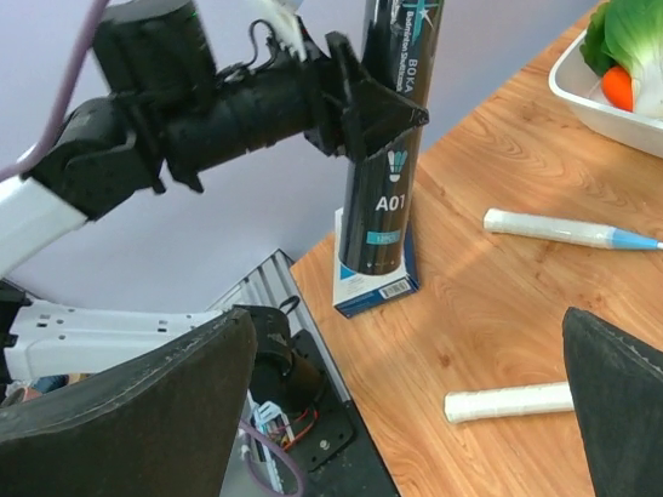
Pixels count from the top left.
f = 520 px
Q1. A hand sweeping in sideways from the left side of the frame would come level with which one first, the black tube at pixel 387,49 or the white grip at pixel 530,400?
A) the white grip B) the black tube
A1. B

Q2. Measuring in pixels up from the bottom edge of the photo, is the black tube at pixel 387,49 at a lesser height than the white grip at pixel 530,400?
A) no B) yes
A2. A

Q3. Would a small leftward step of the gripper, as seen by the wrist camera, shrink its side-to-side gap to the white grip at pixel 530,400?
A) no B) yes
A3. A

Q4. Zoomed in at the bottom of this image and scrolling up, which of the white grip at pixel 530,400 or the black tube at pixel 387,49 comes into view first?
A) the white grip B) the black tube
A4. A

